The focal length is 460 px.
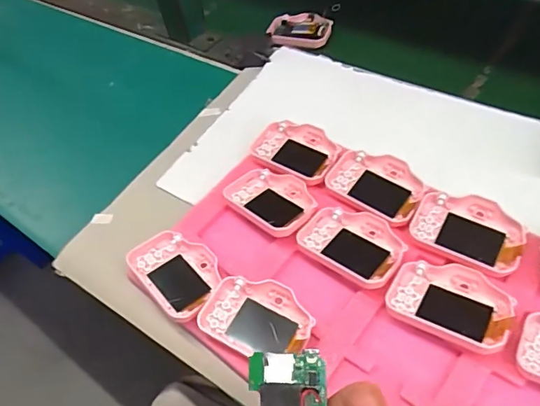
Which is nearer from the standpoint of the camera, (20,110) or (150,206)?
(150,206)

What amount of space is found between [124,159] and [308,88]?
0.361 metres

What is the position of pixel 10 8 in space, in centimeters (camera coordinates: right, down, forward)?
(-46.0, -34.5, 81.6)

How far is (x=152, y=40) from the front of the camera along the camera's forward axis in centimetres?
66.8

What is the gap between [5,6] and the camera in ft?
2.687

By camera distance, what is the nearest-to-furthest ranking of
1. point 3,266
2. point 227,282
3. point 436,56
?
point 227,282 → point 436,56 → point 3,266

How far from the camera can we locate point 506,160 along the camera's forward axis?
0.449m

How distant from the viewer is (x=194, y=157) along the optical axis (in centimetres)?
51.5

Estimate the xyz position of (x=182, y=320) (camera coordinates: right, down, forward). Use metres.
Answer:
(-0.070, 0.093, 0.367)

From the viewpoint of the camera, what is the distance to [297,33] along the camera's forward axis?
2.039 ft

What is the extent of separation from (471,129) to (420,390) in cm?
28.4

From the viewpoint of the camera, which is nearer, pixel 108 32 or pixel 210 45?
pixel 210 45

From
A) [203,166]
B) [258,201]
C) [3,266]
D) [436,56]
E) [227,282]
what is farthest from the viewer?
[3,266]

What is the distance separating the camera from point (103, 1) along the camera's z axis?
73.6cm

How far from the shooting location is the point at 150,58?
2.140 ft

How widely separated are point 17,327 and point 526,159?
141.6 centimetres

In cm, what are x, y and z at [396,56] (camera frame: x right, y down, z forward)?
(17.0, -19.6, 61.7)

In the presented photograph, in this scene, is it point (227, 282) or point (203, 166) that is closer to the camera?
point (227, 282)

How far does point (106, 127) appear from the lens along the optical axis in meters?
0.743

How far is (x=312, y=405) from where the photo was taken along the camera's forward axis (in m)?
0.225

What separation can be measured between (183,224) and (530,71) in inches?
17.00

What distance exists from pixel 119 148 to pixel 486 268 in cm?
59.4

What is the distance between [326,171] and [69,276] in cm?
26.3
